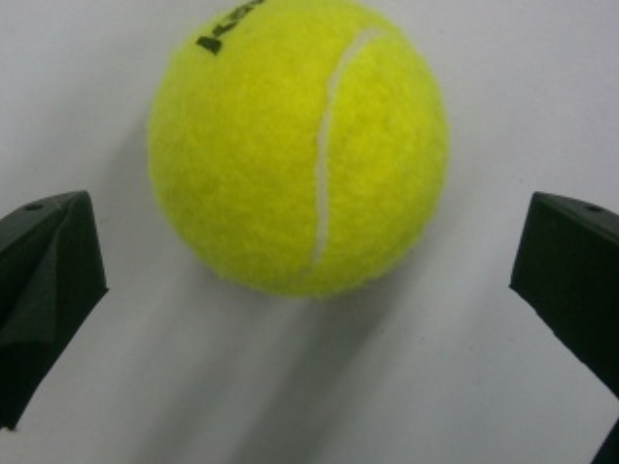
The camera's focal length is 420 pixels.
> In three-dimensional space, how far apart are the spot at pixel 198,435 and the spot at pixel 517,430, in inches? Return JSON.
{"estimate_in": 4.1}
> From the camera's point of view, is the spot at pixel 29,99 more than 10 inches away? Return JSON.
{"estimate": false}
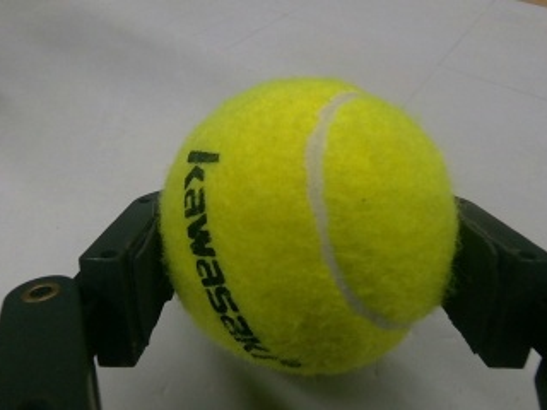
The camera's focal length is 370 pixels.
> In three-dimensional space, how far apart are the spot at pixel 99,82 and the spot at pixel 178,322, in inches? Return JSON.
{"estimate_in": 6.3}
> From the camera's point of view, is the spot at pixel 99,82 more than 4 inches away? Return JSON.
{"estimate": true}
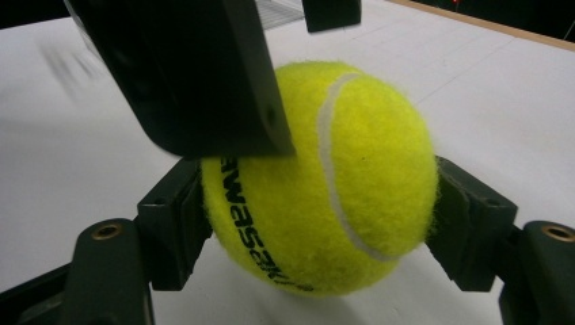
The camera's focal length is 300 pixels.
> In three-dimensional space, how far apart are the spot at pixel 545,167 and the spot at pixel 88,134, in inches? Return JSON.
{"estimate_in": 11.9}
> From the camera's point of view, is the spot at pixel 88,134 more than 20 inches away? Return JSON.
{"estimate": false}
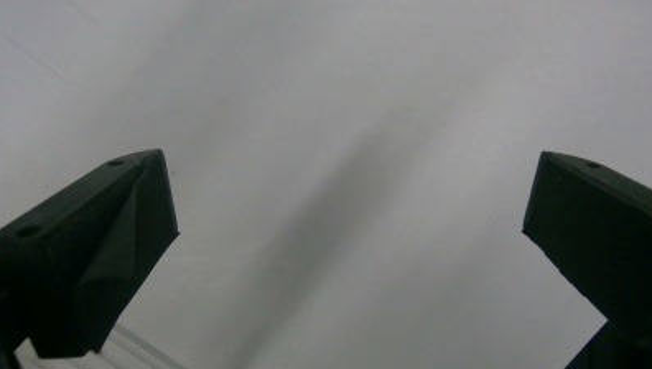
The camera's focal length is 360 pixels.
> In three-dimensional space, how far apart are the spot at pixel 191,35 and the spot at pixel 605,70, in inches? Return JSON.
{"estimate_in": 7.6}
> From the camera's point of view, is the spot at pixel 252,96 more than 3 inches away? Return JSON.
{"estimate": true}
